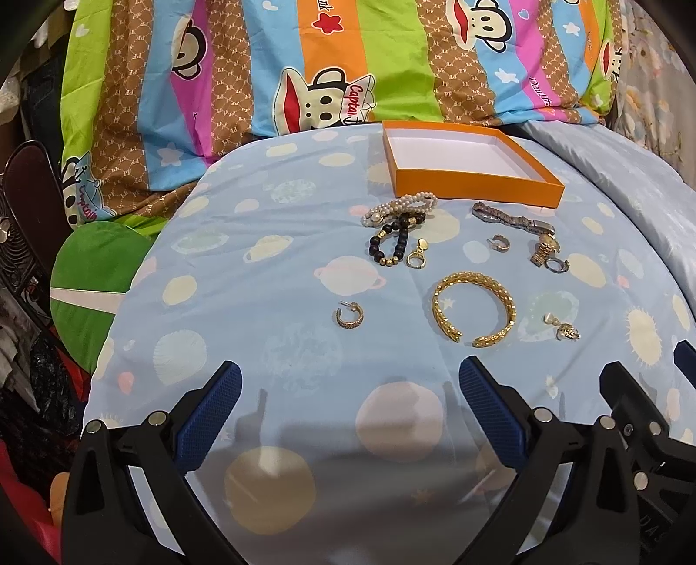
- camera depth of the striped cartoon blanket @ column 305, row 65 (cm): 40
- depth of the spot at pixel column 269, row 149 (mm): 399
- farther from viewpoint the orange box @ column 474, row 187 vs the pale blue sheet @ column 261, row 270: orange box
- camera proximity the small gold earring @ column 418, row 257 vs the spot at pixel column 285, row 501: spot at pixel column 285, row 501
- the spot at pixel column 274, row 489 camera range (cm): 10
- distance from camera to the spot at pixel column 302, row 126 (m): 0.47
